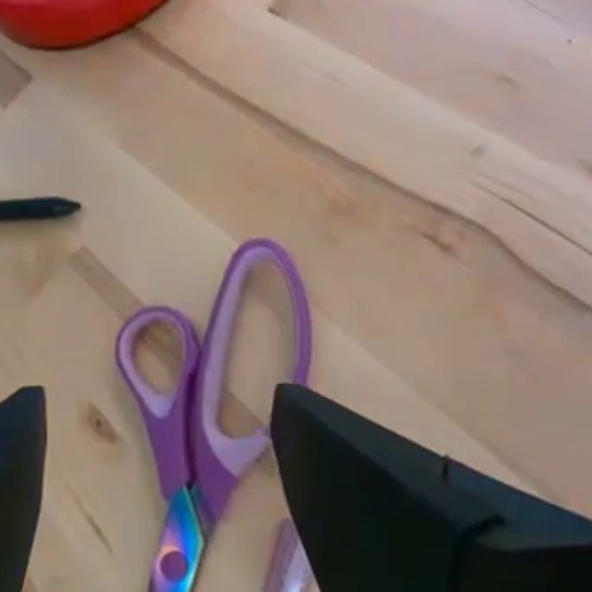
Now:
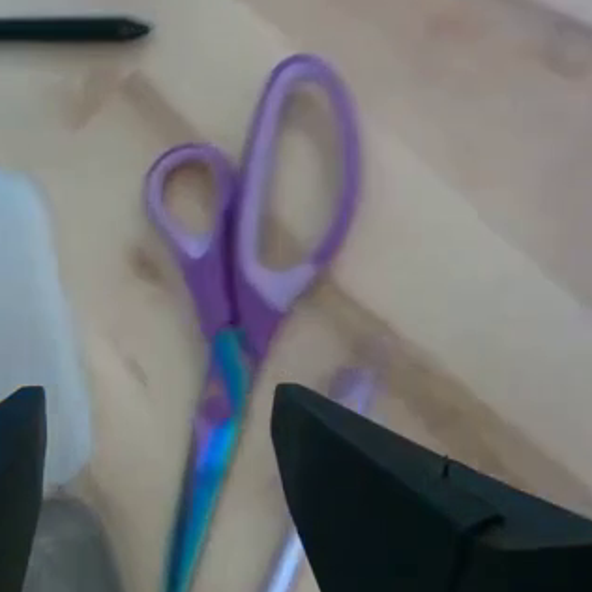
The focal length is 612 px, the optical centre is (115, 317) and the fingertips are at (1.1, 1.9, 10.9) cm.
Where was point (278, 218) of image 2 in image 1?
[231, 382]
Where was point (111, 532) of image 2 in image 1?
out of view
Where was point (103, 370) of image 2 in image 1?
[63, 526]
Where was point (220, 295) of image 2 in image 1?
[180, 455]
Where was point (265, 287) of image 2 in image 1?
[221, 451]
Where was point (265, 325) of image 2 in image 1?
[220, 488]
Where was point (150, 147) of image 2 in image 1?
[101, 313]
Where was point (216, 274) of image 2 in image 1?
[177, 435]
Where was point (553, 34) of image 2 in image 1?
[436, 222]
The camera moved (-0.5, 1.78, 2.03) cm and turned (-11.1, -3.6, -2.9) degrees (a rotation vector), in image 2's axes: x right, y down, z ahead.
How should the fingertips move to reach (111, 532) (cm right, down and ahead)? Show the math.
Match in image 1: out of view, so can't triangulate
Depth ≈ 23.4 cm
Right of the camera = (x - centre x) * depth / focal length = (111 - 115) * 23.4 / 612 = -0.2 cm
Down from the camera = (y - centre y) * depth / focal length = (532 - 317) * 23.4 / 612 = 8.2 cm
Offset = (right, down, depth) - fingertips = (-0.2, 8.2, 23.4) - (1.1, 1.9, 10.9) = (-1.3, 6.3, 12.5) cm
Between the fingers? no
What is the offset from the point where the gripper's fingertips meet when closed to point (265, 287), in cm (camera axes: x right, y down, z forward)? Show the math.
Match in image 1: (221, 451)
Lens distortion: small
Corrected for the turn = (221, 451) rotated by (11.1, 3.6, 2.9) degrees = (254, 337)
Shift in y = 337 - 287 = 50 px
Pixels from centre = 337 - 317 = 20 px
Depth = (focal length * move down - pixels from centre * move ahead) / shift = (612 * 1.78 - 20 * 2.03) / 50 = (1089.36 - 40.6) / 50 = 1048.76 / 50 = 21.0 cm
Right of the camera = (x - centre x) * depth / focal length = (265 - 115) * 21.0 / 612 = 5.1 cm
Down from the camera = (y - centre y) * depth / focal length = (287 - 317) * 21.0 / 612 = -1.0 cm
Offset = (right, down, depth) - fingertips = (5.1, -1.0, 21.0) - (1.1, 1.9, 10.9) = (4.0, -2.9, 10.1) cm
Between the fingers? no
